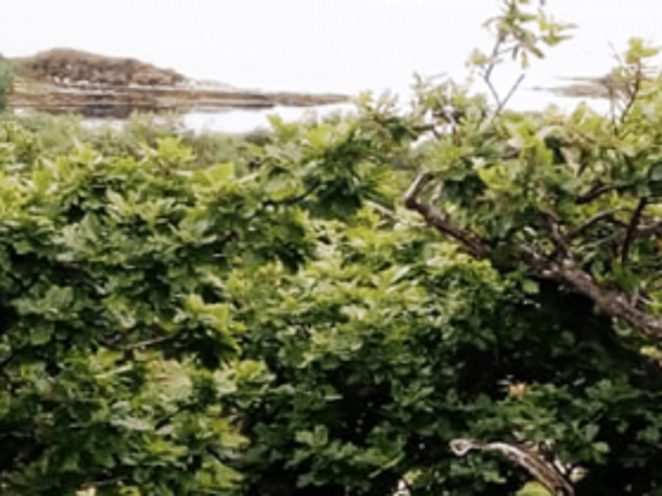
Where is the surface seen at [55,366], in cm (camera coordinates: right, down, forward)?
(-138, 61, 970)

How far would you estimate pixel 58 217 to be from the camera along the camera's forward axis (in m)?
9.24

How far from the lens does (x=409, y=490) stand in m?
9.96

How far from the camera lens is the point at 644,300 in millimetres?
9296

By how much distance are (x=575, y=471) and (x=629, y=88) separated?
286 cm

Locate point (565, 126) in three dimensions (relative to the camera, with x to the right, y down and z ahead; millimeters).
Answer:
(1089, -557, 8557)

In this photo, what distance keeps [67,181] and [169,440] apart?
1453 mm

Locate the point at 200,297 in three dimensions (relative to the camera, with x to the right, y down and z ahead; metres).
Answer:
(-0.74, 0.29, 11.07)

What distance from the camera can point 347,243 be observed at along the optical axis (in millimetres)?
11934

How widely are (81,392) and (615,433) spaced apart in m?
2.76

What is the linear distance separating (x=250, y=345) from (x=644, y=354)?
225cm

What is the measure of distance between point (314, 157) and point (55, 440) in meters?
1.93

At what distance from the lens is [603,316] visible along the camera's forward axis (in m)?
9.77

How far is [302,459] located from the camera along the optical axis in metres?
10.0

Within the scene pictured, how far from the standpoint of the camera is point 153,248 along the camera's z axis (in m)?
9.09

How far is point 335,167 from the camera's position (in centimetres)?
911

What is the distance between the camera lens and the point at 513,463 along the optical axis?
10207 millimetres
